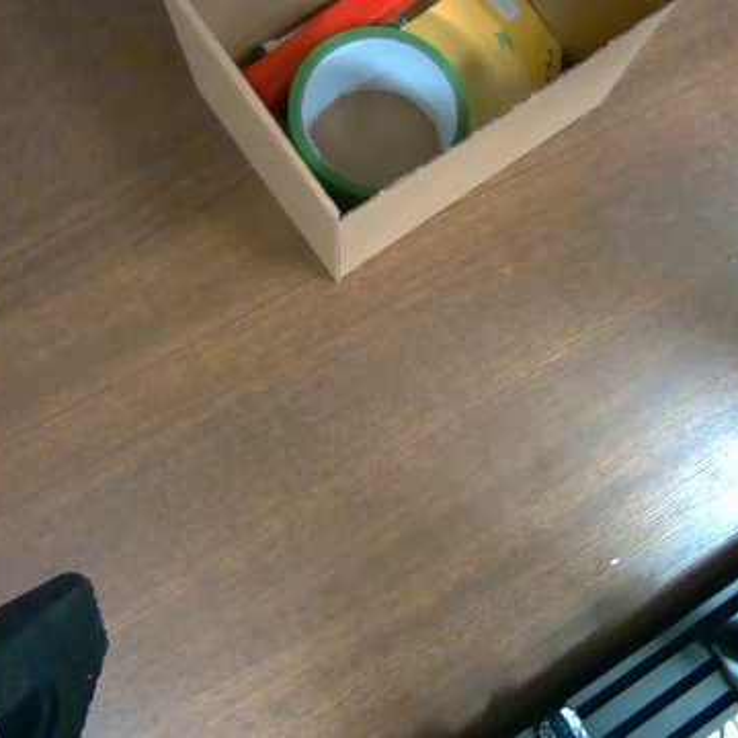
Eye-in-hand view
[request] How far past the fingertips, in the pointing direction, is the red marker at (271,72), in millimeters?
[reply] about 304mm
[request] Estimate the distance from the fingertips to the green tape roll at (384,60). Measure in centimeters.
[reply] about 32.3cm
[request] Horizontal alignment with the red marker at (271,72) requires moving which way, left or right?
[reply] left
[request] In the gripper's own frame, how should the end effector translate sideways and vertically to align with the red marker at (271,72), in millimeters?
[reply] left: 84mm, up: 60mm
